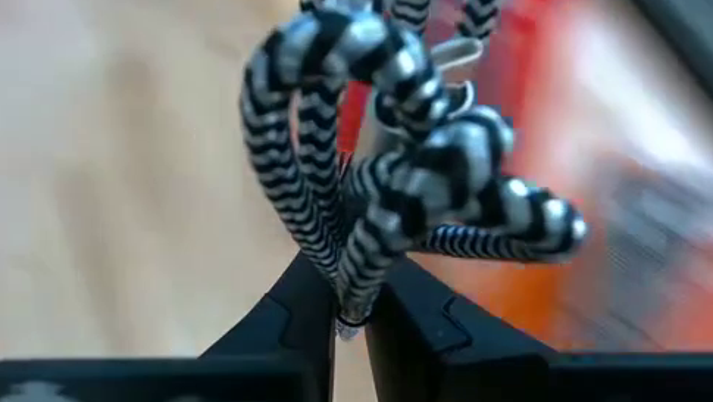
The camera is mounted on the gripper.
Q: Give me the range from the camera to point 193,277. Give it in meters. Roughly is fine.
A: 0.27 m
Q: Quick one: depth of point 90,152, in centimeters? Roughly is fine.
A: 29 cm
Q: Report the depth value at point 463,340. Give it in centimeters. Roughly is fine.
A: 7 cm
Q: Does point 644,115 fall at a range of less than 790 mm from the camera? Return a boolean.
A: true
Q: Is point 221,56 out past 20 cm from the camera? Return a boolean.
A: true
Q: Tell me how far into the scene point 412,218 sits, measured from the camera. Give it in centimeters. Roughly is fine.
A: 6 cm
